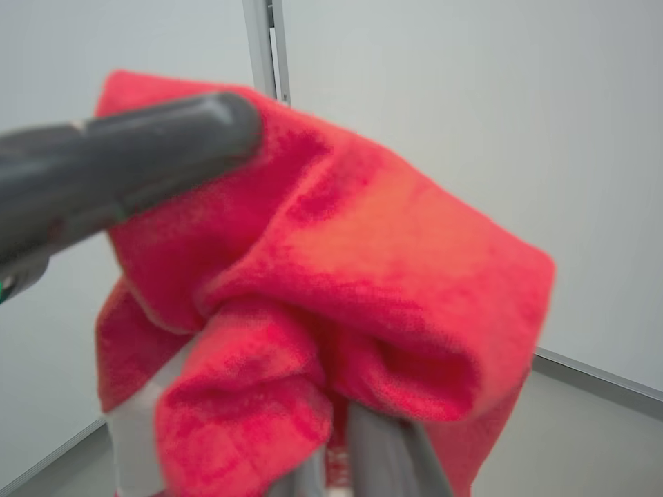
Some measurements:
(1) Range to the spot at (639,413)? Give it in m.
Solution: 0.609 metres
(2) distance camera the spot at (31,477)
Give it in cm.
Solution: 47.4 centimetres
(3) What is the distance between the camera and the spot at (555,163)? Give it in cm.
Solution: 50.9 centimetres
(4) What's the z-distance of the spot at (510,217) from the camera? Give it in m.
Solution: 0.578 metres
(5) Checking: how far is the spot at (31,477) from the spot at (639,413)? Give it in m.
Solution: 1.018 metres
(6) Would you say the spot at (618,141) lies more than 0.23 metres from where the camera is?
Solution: yes
